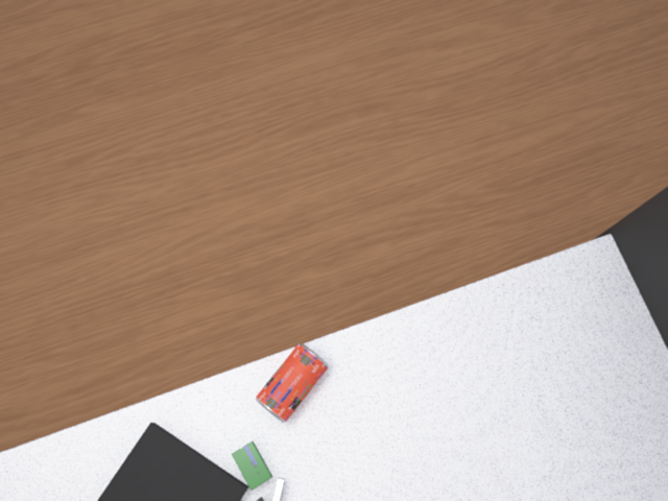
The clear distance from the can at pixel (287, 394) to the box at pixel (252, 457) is 5.5 centimeters.
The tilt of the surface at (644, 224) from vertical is 0°.
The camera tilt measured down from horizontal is 75°.
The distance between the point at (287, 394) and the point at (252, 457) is 12.5 centimeters.
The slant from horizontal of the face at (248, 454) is 0°.
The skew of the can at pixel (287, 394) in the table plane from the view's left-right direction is 52°.
